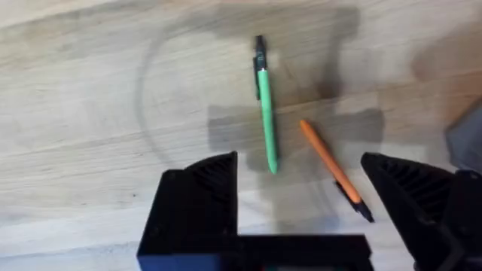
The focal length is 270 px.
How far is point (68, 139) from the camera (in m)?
0.320
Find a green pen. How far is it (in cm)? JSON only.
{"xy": [260, 63], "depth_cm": 27.6}
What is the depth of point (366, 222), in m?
0.325
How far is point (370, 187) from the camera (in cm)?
31.3
